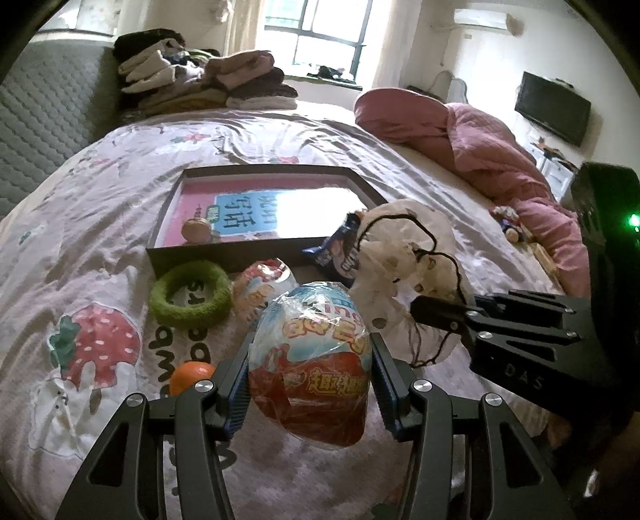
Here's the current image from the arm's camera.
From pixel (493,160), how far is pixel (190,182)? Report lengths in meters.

It comes to 0.815 m.

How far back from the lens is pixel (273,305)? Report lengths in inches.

4.1 in or so.

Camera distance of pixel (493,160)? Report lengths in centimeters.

Around 56.0 cm.

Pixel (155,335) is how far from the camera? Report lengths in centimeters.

Its depth is about 16.7 cm.

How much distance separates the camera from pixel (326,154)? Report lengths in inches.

21.8 in from the camera.

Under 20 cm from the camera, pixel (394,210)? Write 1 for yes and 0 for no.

1

